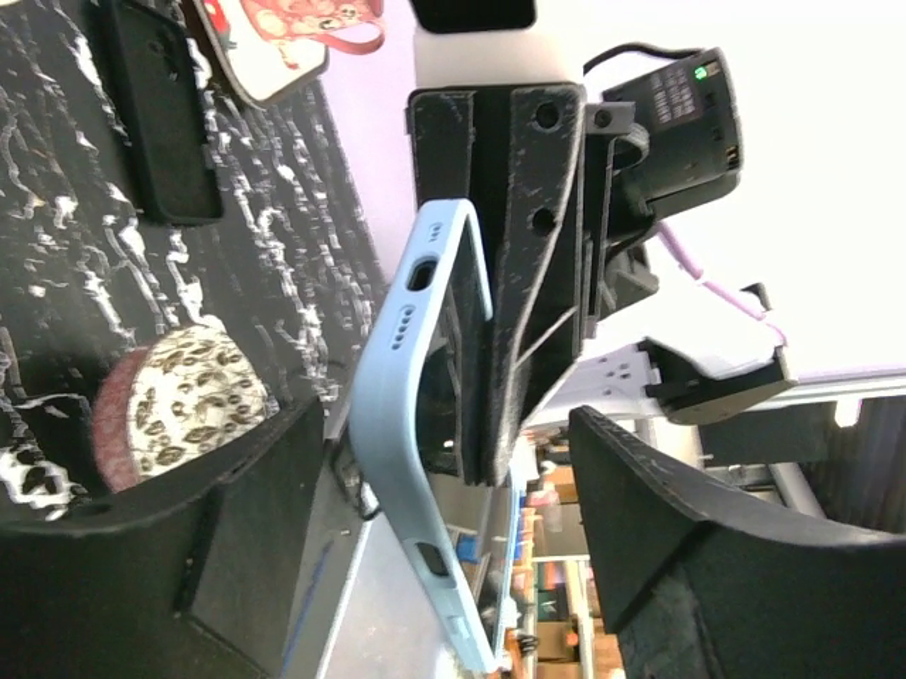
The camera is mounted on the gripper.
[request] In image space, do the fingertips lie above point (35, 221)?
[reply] no
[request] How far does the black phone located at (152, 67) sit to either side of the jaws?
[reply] 21.5 cm left
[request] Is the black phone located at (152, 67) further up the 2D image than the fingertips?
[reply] yes
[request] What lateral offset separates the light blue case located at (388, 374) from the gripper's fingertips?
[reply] 0.9 cm left
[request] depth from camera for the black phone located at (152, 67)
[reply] 38.8 cm
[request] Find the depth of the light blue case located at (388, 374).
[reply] 9.3 cm
